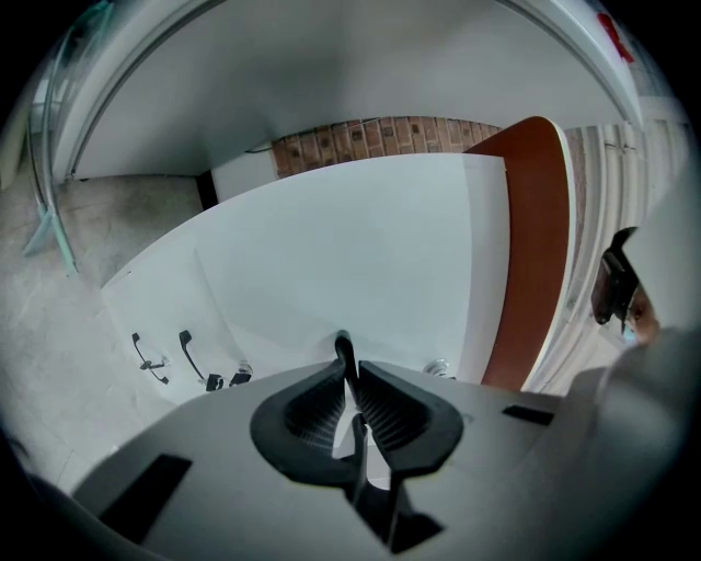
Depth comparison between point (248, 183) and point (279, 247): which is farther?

Point (248, 183)

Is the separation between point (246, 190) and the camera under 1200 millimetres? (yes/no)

Yes

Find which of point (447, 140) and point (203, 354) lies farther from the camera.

Point (447, 140)

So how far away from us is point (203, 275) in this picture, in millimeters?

Approx. 117 millimetres

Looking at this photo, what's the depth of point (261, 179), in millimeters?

Approx. 532 millimetres

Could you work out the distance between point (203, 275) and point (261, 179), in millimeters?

Approx. 601 millimetres

